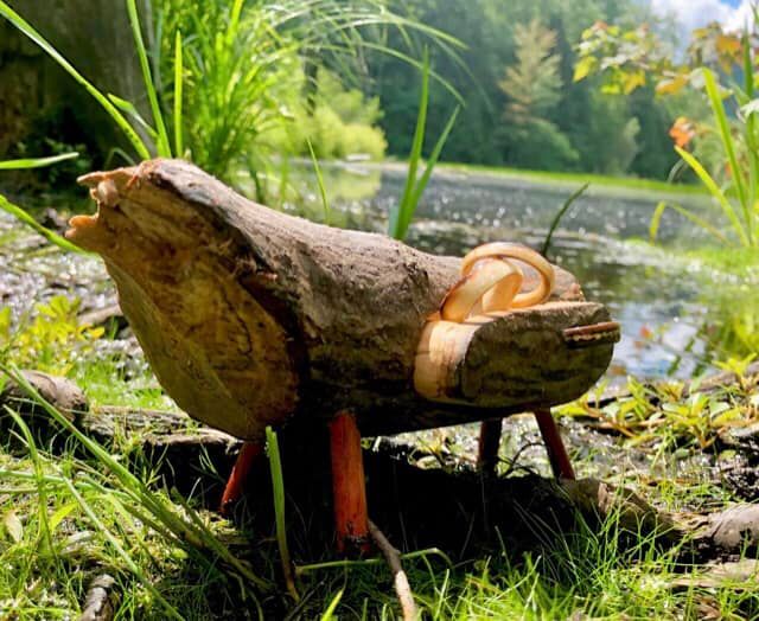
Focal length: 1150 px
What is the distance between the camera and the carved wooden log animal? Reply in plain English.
About 10.2 in from the camera.
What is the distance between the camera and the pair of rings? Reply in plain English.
About 11.1 in from the camera.
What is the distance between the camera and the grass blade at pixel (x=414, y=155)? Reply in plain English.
About 16.0 in from the camera.
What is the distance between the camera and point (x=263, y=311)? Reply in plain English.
About 10.0 in from the camera.
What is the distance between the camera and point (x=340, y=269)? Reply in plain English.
About 10.5 in from the camera.
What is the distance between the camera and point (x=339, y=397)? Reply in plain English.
About 10.5 in from the camera.
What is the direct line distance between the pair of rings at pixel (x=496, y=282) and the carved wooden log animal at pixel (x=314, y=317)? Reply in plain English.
I get 1.9 in.
